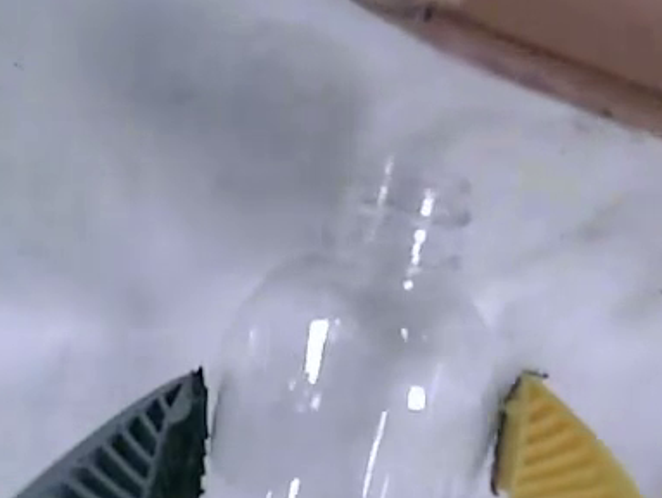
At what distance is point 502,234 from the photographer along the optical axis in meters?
0.14

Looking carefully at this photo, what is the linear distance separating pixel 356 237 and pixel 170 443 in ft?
0.17

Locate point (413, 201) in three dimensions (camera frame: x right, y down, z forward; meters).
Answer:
(0.015, -0.008, 0.139)

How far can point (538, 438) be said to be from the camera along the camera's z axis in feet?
0.38

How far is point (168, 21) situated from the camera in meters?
0.13

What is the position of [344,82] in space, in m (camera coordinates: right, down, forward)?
(0.002, -0.028, 0.132)

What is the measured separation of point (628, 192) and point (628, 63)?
0.02m

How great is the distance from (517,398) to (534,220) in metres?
0.03

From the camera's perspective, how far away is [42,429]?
0.14 metres

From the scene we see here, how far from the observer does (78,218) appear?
0.13 m

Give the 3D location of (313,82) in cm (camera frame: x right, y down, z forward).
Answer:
(-0.3, -2.8, 13.1)

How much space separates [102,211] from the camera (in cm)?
13.4

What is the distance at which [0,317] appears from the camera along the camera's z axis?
5.41 inches

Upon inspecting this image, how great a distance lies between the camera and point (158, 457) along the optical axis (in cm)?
10.7

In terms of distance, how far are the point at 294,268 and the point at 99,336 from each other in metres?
0.04

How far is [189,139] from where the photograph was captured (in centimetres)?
13.2

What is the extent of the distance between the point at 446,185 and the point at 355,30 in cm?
3.1

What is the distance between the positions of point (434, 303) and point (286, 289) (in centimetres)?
2.7
